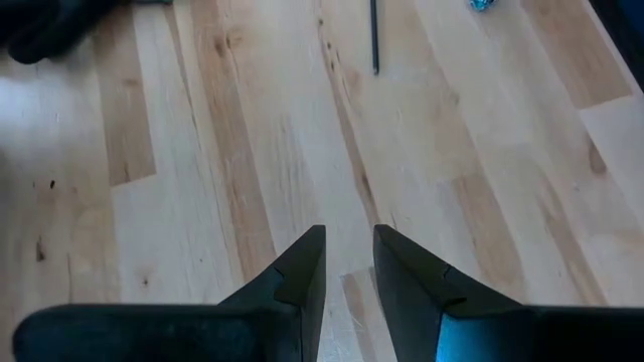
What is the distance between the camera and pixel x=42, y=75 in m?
0.321
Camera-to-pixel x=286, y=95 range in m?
0.289
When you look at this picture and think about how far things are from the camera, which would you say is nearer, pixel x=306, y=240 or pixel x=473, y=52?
pixel x=306, y=240
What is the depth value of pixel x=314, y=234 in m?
0.097
